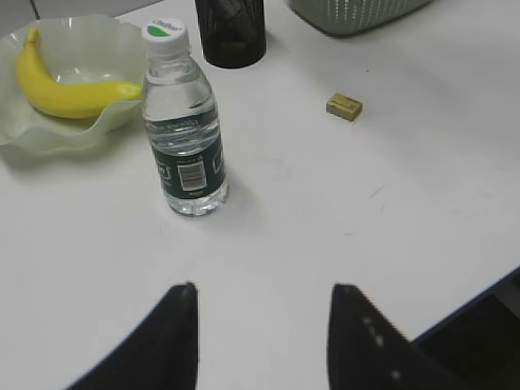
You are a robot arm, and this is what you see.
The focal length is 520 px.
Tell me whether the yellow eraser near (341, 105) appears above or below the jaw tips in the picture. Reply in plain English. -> The yellow eraser near (341, 105) appears above the jaw tips in the picture.
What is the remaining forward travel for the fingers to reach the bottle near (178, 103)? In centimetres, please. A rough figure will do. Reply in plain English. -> Counting only the direction the gripper points, the bottle near (178, 103) is ahead of the jaw tips by 26cm.
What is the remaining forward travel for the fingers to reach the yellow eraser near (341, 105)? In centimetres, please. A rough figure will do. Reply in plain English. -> Counting only the direction the gripper points, the yellow eraser near (341, 105) is ahead of the jaw tips by 42cm.
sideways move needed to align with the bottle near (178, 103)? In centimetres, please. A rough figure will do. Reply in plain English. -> The left-right offset of the bottle near (178, 103) with respect to the end effector is 5cm to the left.
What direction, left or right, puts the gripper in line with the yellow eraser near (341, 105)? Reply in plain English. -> To grasp the yellow eraser near (341, 105), the jaws have to slide right.
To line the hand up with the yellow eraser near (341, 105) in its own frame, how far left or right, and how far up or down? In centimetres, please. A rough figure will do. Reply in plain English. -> To line the gripper up with the yellow eraser near (341, 105) in its own frame, it should move 9cm to the right and 4cm down.
